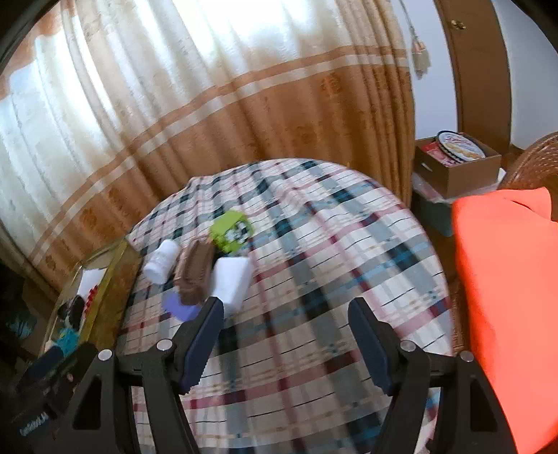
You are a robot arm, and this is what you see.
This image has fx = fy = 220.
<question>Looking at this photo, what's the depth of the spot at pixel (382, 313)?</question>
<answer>approximately 13.3 cm</answer>
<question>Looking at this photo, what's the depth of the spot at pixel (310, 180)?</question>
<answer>approximately 29.5 cm</answer>
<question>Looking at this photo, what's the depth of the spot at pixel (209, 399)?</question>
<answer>approximately 12.9 cm</answer>
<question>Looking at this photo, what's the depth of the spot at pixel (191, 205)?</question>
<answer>approximately 39.1 cm</answer>
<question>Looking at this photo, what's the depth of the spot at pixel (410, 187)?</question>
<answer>approximately 78.7 cm</answer>
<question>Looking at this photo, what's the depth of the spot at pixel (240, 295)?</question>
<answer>approximately 18.9 cm</answer>
